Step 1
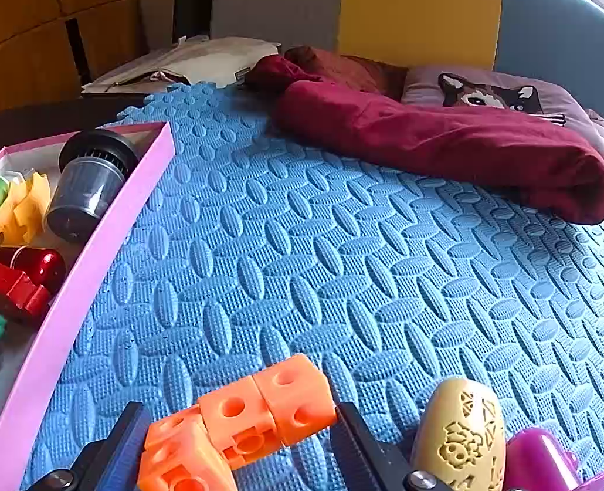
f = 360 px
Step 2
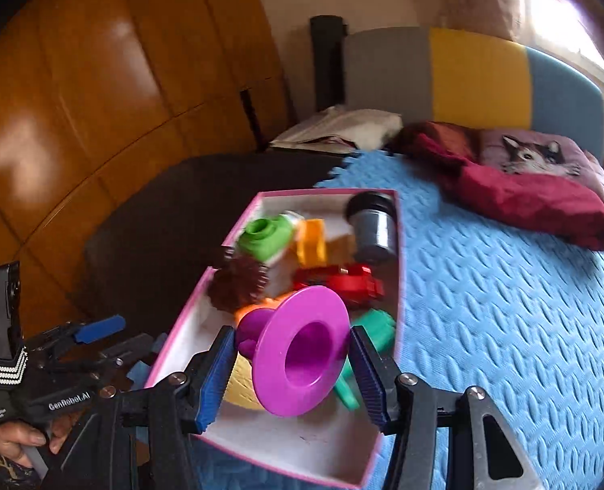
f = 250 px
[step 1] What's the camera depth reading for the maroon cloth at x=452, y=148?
26.3cm
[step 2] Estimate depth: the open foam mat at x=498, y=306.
17.7cm
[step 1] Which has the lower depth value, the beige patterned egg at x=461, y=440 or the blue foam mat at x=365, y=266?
the beige patterned egg
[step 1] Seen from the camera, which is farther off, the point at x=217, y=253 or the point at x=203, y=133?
the point at x=203, y=133
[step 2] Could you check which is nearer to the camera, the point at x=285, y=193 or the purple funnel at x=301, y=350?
the purple funnel at x=301, y=350
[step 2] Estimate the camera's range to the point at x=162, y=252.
38.6cm
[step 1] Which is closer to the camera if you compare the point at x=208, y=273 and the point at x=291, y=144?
the point at x=208, y=273
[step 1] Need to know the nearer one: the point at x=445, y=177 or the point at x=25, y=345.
the point at x=25, y=345
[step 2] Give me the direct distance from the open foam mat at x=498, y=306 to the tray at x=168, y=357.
31.7cm
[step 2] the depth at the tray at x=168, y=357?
18.5cm
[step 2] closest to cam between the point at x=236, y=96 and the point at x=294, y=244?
the point at x=294, y=244
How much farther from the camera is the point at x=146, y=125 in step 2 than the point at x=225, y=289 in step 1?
56.3cm
